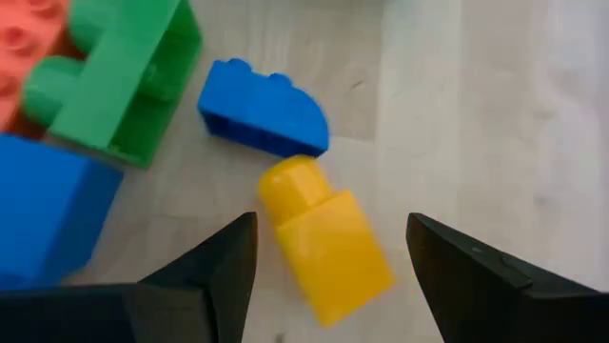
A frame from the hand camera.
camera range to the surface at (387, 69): 15.7cm
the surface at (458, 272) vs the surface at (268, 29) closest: The surface at (458, 272)
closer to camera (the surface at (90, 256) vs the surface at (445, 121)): The surface at (90, 256)
